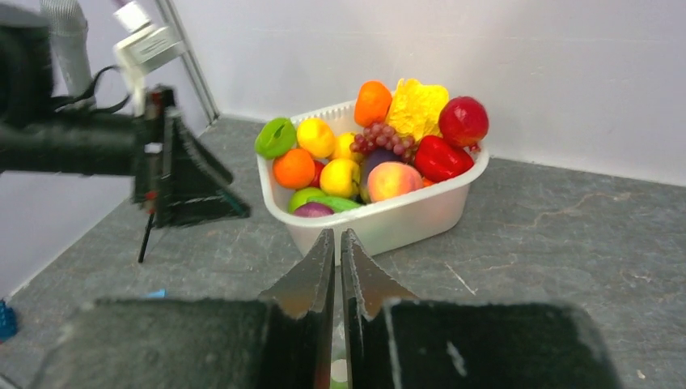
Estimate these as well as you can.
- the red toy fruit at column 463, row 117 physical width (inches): 2.7
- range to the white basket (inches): 20.0
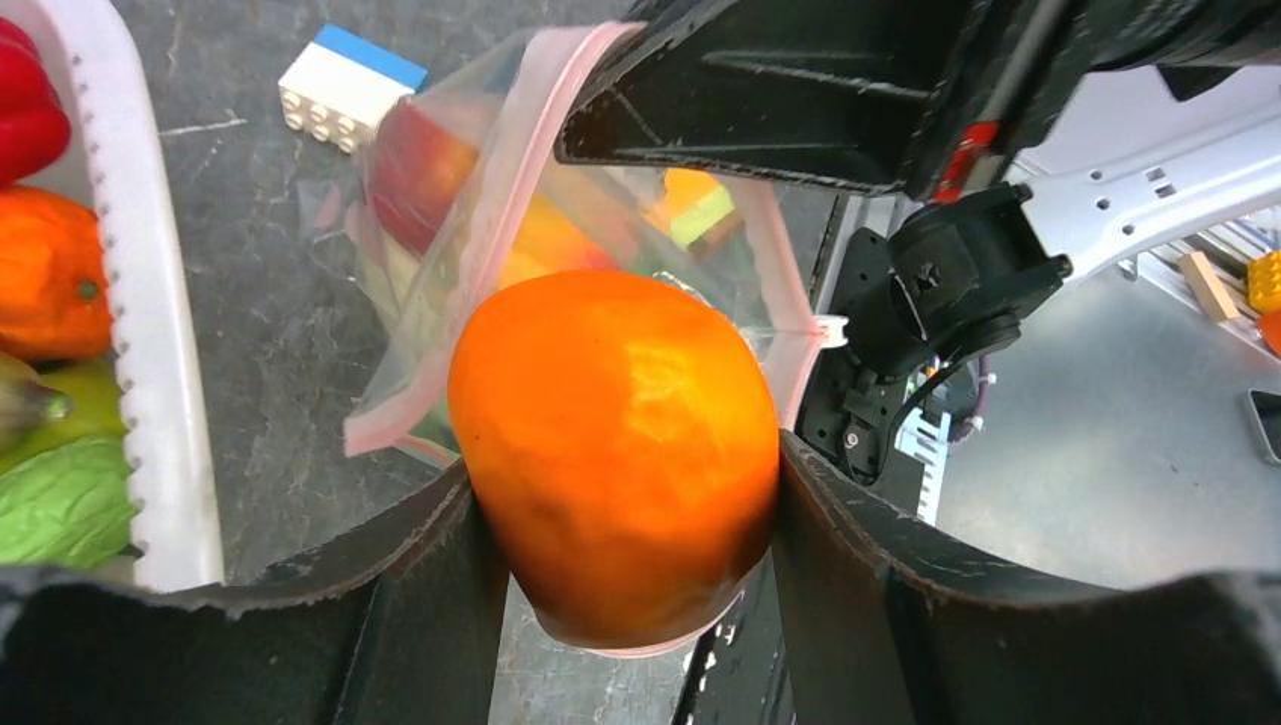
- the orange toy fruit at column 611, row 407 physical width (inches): 2.1
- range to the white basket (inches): 7.9
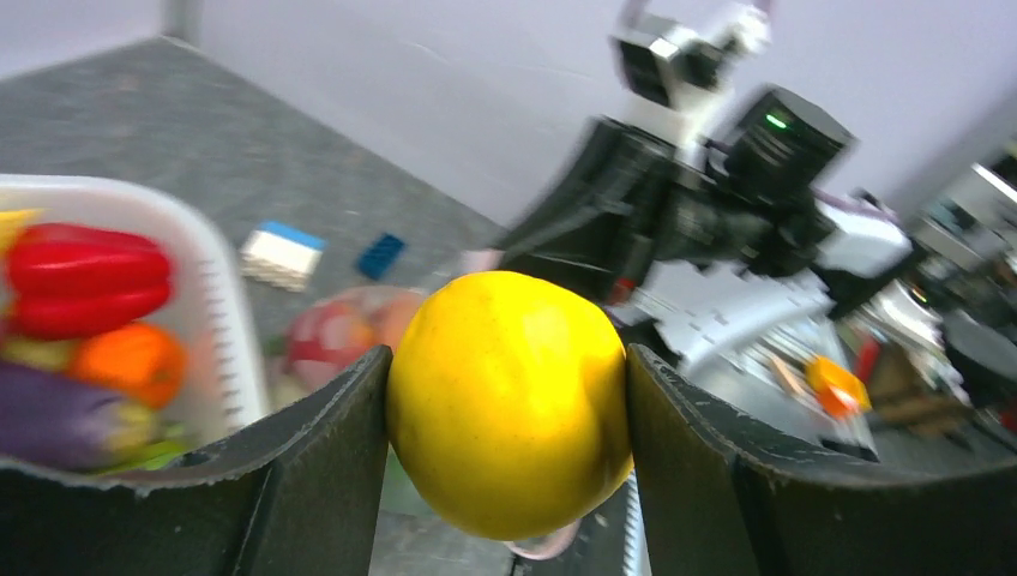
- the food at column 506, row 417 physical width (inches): 2.3
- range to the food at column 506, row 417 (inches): 4.4
